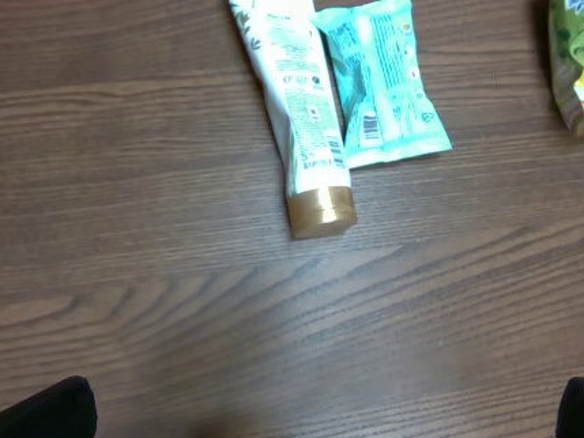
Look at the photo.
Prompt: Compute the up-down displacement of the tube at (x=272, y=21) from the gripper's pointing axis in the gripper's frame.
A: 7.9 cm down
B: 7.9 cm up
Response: B

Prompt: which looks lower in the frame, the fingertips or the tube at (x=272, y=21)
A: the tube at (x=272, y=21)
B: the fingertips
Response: B

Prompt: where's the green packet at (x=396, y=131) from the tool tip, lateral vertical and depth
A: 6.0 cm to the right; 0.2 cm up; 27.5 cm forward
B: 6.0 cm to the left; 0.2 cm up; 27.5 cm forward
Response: A

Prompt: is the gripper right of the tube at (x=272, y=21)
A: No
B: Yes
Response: B

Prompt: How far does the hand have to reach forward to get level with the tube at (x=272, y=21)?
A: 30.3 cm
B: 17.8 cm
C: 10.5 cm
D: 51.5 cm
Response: A

